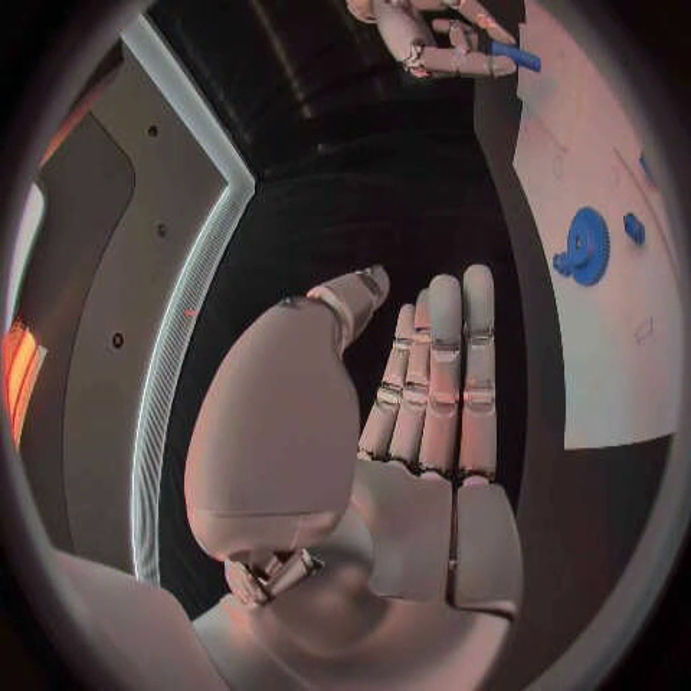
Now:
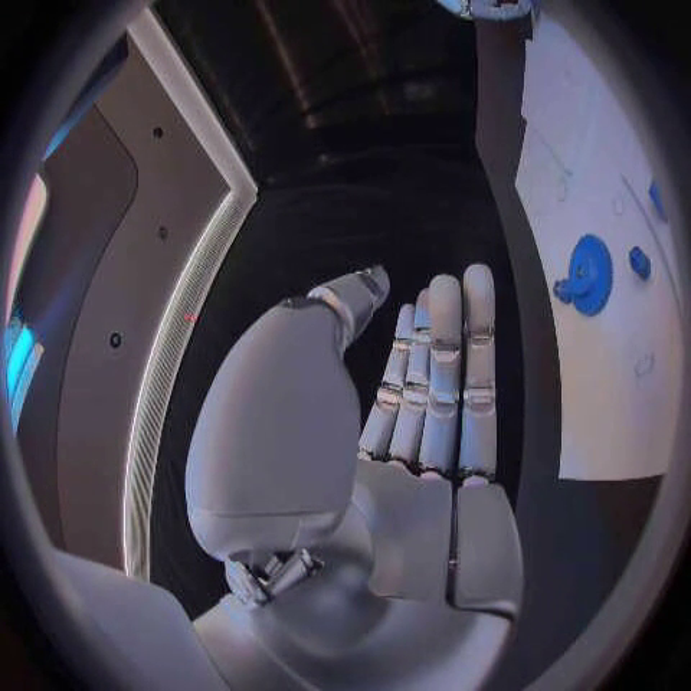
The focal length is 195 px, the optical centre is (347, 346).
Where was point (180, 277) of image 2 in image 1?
[180, 274]
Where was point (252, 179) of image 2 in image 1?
[250, 172]
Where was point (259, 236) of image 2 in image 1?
[258, 229]
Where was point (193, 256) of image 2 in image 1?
[192, 253]
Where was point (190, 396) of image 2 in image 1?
[194, 392]
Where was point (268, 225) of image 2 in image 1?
[267, 217]
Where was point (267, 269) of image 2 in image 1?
[267, 261]
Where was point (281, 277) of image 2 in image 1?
[281, 268]
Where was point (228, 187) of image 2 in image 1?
[225, 182]
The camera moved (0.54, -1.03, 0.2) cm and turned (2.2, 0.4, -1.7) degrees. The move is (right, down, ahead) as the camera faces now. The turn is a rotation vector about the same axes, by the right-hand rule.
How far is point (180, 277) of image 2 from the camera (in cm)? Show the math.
In image 1: (180, 274)
Lens distortion: too large to triangulate
Depth ≈ 109.5 cm
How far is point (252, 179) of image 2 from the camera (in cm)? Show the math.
In image 1: (250, 172)
Lens distortion: too large to triangulate
Depth ≈ 142.6 cm
